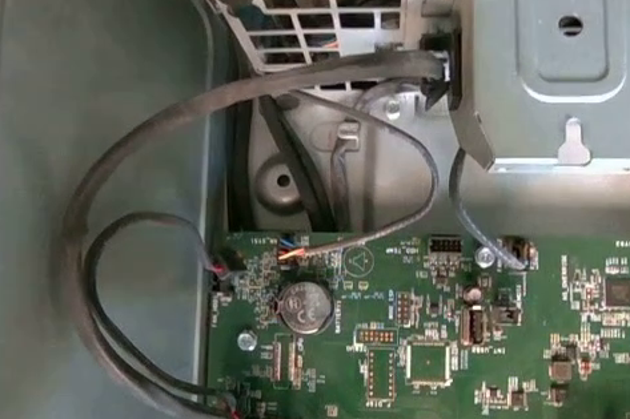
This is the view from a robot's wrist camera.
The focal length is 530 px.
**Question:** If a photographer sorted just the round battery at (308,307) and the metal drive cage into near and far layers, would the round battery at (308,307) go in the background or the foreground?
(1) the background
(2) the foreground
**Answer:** (1)

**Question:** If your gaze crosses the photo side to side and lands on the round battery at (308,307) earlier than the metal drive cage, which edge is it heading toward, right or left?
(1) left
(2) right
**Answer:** (2)

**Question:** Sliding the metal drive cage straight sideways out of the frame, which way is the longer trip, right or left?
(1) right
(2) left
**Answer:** (2)

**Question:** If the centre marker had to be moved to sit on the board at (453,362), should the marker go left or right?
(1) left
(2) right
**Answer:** (2)

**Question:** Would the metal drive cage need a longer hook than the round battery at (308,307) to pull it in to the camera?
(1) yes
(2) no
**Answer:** (2)

